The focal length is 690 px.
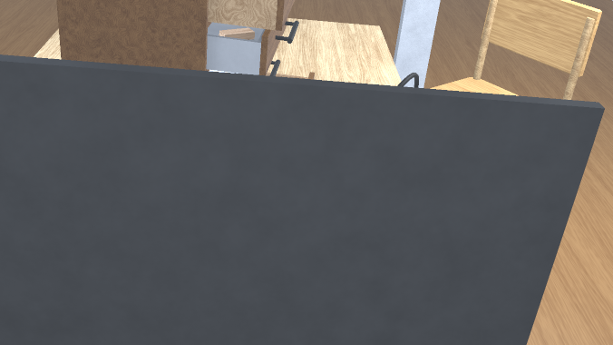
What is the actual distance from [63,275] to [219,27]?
27.73 inches

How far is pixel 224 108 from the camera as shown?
0.860 meters

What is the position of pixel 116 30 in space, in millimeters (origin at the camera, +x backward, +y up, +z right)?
(-1250, 258, -345)

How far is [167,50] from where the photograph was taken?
1.259 metres

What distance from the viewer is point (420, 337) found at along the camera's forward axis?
1.065m

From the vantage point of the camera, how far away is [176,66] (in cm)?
127.3

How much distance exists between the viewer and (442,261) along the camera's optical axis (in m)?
0.993

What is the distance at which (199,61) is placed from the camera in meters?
1.263

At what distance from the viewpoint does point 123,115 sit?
860 mm

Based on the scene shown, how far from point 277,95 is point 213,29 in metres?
0.680

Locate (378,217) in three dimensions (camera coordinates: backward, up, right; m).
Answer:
(-0.950, -0.062, 0.100)

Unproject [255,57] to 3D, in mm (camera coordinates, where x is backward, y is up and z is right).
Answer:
(-1268, 212, -95)

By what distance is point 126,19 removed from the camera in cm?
123.8

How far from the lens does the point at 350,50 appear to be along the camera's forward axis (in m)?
2.307

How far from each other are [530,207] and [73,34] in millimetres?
857
